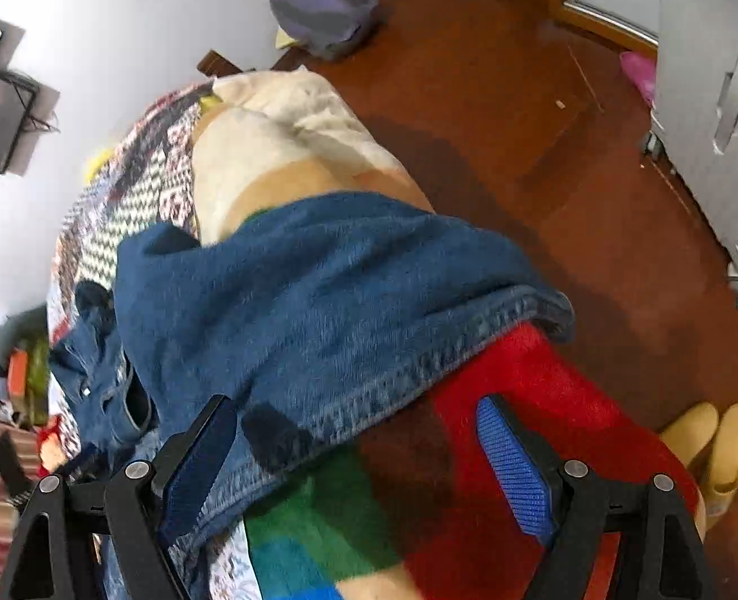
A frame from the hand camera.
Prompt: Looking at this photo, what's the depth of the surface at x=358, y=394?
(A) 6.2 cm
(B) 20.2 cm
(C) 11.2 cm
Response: C

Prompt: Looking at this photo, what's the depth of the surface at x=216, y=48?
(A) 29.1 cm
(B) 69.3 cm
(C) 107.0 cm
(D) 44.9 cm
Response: C

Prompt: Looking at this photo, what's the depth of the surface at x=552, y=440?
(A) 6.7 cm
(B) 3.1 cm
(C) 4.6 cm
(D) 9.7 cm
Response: D

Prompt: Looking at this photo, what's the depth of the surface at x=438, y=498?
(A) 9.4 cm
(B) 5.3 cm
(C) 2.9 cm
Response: A

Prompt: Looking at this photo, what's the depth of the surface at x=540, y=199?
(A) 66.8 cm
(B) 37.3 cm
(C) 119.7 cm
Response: A

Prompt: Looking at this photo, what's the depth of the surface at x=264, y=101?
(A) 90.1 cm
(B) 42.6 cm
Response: B

